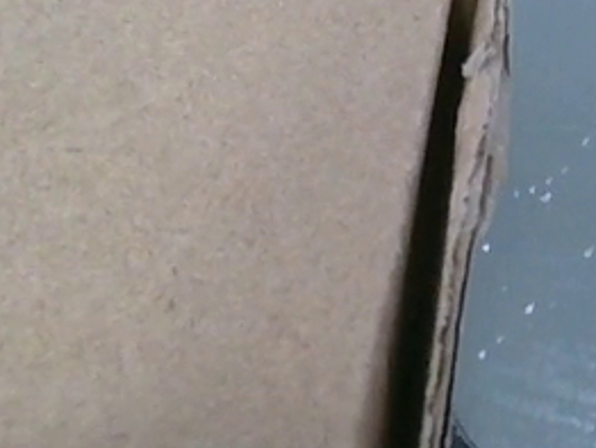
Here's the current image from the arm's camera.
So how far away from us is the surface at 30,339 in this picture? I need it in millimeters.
About 74 mm
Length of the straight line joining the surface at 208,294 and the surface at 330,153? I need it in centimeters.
About 1.6 cm
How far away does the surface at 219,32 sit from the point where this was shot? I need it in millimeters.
About 85 mm
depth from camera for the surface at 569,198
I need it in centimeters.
About 22.4 cm
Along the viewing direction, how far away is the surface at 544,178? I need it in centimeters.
About 22.6 cm
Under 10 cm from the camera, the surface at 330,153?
Yes
